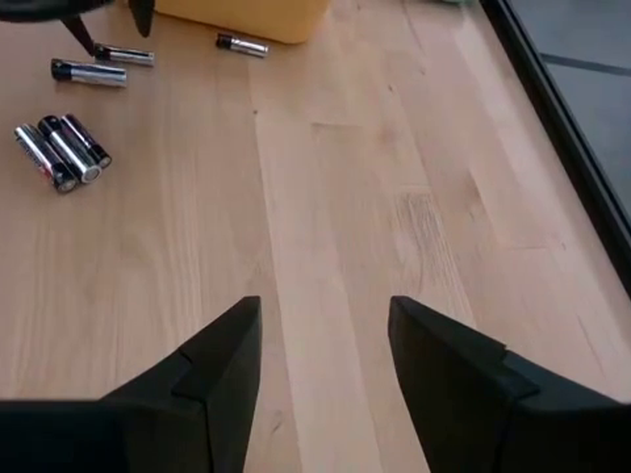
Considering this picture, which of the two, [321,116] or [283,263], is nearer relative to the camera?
[283,263]

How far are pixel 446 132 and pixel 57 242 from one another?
0.328 metres

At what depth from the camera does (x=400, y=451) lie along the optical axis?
24.8 cm

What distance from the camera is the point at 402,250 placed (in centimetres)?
31.7

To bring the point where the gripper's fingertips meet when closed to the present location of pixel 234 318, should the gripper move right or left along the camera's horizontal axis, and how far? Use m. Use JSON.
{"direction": "left", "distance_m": 0.020}

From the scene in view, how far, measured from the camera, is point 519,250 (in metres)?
0.356

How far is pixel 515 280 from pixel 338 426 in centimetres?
18.6

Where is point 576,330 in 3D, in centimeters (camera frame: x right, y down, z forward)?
(19.7, 7.1, 33.5)

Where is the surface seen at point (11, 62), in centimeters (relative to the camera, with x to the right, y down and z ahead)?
(-21.4, -12.2, 28.3)

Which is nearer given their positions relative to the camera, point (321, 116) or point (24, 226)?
point (24, 226)

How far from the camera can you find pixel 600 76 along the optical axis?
8.077ft

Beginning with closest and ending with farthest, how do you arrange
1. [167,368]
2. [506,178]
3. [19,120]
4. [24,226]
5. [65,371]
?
[167,368]
[65,371]
[24,226]
[19,120]
[506,178]

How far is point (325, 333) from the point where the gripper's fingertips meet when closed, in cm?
16.3

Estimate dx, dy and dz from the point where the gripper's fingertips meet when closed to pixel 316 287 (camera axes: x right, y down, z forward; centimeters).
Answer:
(-0.3, 1.4, 17.1)

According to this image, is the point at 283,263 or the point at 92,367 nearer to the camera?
the point at 92,367

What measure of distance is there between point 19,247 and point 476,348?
0.249m

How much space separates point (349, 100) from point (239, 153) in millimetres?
121

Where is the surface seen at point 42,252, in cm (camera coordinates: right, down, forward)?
(-15.7, 0.9, 23.2)

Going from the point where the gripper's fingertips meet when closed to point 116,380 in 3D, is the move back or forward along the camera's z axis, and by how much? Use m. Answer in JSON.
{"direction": "forward", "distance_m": 0.106}

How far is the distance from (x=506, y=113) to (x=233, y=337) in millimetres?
441

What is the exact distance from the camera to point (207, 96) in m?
0.326

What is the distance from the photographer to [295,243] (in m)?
0.290

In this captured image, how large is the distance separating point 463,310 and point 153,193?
0.750 ft

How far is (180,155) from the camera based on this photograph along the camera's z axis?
0.292 meters

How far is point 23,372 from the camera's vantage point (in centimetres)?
20.2

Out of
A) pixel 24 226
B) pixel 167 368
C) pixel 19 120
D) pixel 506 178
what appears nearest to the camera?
pixel 167 368

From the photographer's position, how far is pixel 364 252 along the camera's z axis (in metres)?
0.305
